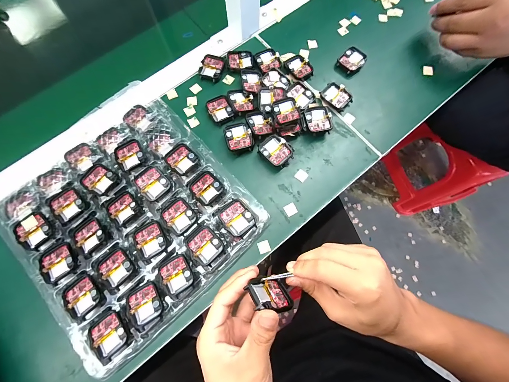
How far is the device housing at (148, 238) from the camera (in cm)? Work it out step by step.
Edge pixels: (143, 226), (158, 253)
Physical size ≈ 4.0 cm
Apparent size = sqrt((158 - 143)^2 + (253 - 226)^2) = 31 px
Focal length ≈ 230 px
Distance from the camera = focal length * physical size / apparent size = 230 * 4.0 / 31 = 29.7 cm
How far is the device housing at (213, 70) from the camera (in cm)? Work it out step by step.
Edge pixels: (216, 55), (207, 80)
Physical size ≈ 4.2 cm
Apparent size = sqrt((216 - 207)^2 + (80 - 55)^2) = 27 px
Distance from the camera = focal length * physical size / apparent size = 230 * 4.2 / 27 = 35.8 cm
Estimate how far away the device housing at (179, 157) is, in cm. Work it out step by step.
Edge pixels: (172, 149), (191, 170)
Physical size ≈ 4.0 cm
Apparent size = sqrt((191 - 172)^2 + (170 - 149)^2) = 28 px
Distance from the camera = focal length * physical size / apparent size = 230 * 4.0 / 28 = 32.9 cm
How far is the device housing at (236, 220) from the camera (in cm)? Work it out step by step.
Edge pixels: (226, 204), (247, 232)
Physical size ≈ 4.4 cm
Apparent size = sqrt((247 - 226)^2 + (232 - 204)^2) = 35 px
Distance from the camera = focal length * physical size / apparent size = 230 * 4.4 / 35 = 28.9 cm
